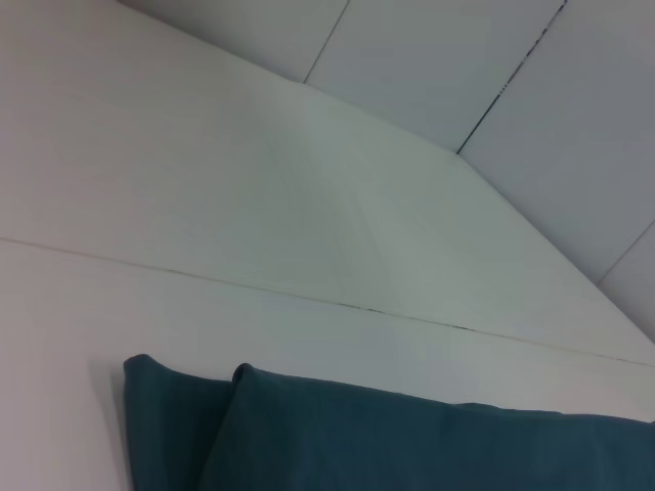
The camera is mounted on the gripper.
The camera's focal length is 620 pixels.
| the table seen at x=257, y=204 to the shirt seen at x=339, y=429 straight line | 28cm |
| depth offset the table seen at x=257, y=204 relative to the shirt seen at x=339, y=429 | 23cm |
| lens-to-spot at x=580, y=278 distance | 97cm |
| nearest pick (the spot at x=393, y=342, the spot at x=90, y=256) | the spot at x=90, y=256 |
| the spot at x=393, y=342 distance from the spot at x=612, y=152 | 72cm |
